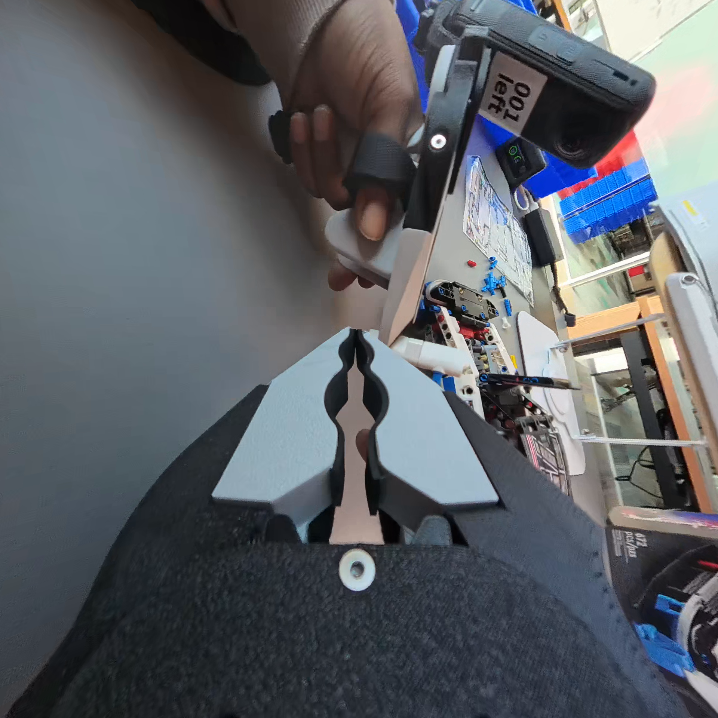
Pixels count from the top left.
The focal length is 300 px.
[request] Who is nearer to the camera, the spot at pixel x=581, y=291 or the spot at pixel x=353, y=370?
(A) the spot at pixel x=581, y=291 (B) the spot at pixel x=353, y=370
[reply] (B) the spot at pixel x=353, y=370
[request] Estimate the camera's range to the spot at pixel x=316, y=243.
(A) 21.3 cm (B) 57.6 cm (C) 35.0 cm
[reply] (A) 21.3 cm
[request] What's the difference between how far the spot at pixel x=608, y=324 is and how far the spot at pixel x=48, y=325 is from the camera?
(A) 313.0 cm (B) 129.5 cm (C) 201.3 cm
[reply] (C) 201.3 cm
